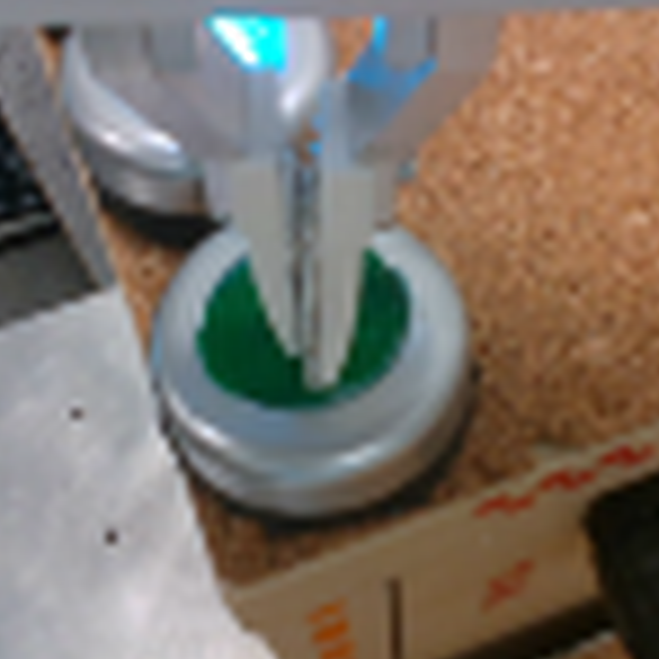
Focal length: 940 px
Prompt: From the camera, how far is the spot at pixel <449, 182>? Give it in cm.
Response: 25.0

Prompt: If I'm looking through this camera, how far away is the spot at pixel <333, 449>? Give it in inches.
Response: 7.2

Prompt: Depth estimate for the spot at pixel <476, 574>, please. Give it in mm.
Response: 288

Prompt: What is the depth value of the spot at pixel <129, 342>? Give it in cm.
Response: 74.1

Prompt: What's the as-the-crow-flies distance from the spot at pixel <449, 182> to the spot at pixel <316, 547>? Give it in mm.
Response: 104

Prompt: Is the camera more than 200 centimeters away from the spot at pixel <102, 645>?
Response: No.

